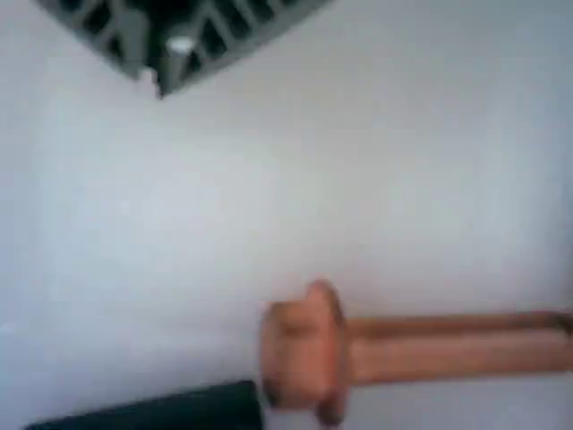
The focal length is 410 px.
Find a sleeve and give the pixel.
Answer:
(152, 411)

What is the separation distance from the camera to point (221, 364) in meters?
0.137
